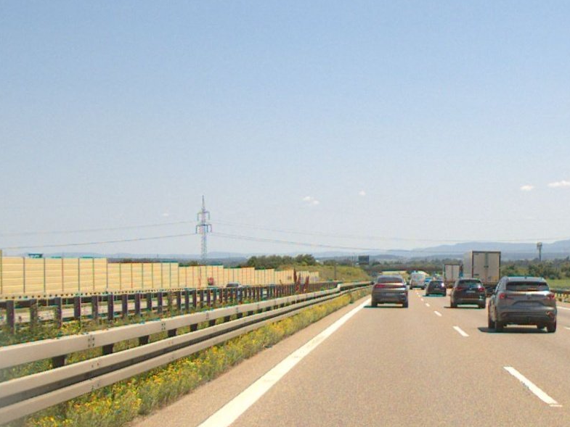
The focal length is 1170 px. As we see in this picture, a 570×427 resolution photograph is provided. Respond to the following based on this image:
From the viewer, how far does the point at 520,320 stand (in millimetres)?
32777

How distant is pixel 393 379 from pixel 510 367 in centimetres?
308

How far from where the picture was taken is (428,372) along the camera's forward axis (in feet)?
61.0

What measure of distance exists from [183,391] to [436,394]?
329cm

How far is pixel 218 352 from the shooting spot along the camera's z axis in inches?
732

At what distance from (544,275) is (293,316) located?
23.7ft

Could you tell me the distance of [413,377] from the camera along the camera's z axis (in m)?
17.7

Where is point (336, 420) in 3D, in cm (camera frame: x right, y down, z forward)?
(55, 212, 1250)

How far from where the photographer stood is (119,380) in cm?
1312

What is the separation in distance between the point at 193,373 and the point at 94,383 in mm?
4301

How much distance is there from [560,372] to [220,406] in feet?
23.2

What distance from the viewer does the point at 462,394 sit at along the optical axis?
15.1m

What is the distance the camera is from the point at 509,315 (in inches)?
1286

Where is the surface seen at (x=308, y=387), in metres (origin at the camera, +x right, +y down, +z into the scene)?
(0.33, 2.29, 16.15)

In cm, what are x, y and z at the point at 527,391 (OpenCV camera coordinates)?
(329, 230, 1564)

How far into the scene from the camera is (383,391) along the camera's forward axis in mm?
15683

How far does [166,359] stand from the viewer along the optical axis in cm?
1542
